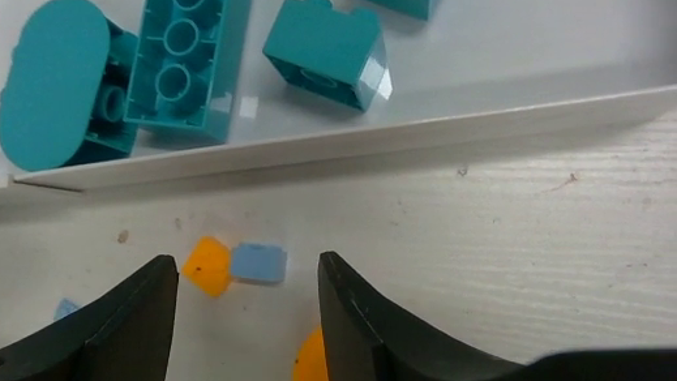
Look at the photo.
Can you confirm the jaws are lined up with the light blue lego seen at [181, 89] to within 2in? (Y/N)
Y
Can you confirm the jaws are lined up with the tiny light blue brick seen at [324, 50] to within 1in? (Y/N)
N
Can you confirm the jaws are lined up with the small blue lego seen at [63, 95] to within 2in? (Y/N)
N
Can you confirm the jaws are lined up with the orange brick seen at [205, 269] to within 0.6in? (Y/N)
N
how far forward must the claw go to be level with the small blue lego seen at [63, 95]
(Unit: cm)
5.9cm
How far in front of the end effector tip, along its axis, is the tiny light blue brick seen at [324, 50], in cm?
4.9cm
